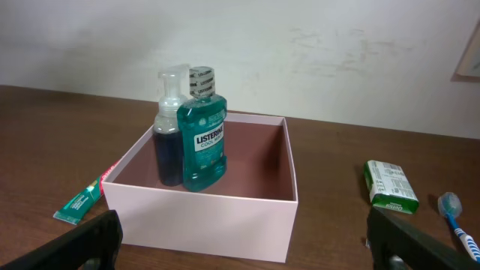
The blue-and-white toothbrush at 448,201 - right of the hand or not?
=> Yes.
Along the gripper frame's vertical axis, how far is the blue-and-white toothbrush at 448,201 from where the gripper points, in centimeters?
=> 15.4 cm down.
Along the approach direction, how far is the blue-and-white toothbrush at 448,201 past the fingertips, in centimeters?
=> Approximately 19.7 cm.
